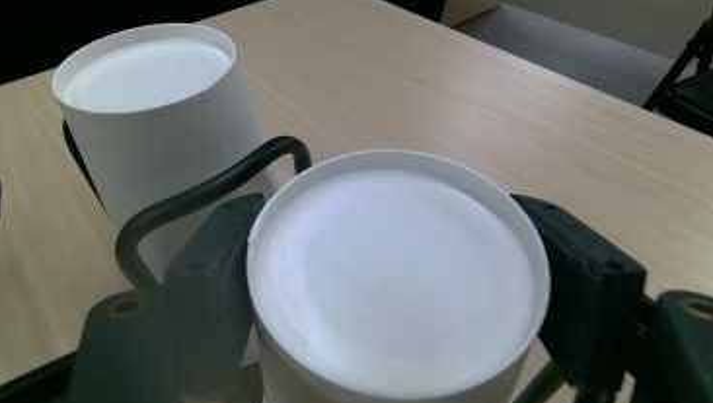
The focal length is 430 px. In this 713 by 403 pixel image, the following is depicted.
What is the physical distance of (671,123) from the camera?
0.362m

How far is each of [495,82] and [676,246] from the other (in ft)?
0.682

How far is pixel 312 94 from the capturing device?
390 millimetres

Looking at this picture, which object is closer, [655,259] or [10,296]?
[10,296]

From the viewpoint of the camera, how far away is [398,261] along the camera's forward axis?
79 mm

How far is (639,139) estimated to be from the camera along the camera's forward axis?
348mm

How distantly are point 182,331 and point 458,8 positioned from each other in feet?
7.295

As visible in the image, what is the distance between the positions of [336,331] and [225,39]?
0.354 feet

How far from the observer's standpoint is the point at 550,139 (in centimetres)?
34.5

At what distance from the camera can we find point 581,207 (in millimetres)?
294

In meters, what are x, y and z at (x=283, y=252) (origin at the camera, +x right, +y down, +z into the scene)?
(-0.014, 0.010, 0.081)

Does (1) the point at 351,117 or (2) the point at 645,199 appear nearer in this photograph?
(2) the point at 645,199

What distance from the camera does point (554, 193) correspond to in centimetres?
30.2

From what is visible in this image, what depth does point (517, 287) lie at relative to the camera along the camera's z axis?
0.248 feet

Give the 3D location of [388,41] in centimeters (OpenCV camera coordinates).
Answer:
(3.5, -17.6, 46.4)

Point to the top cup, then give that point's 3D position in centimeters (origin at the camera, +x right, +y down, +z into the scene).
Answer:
[398,287], at (0.7, 1.5, 7.6)

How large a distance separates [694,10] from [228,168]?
1.577m

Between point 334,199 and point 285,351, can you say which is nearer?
point 285,351
